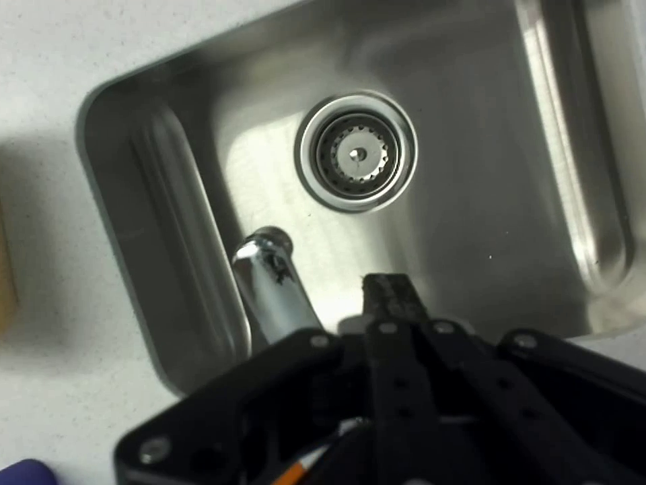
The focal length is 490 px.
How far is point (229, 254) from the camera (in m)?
0.524
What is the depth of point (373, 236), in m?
0.511
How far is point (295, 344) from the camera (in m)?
0.118
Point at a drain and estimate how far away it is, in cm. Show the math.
Location: (359, 140)
Opposite edges: (297, 152), (415, 152)
Span in the image = 415 - 297 = 118 px
True span: about 11.8 cm
Depth = focal length * true span / span in the image = 490 * 11.8 / 118 = 49.0 cm
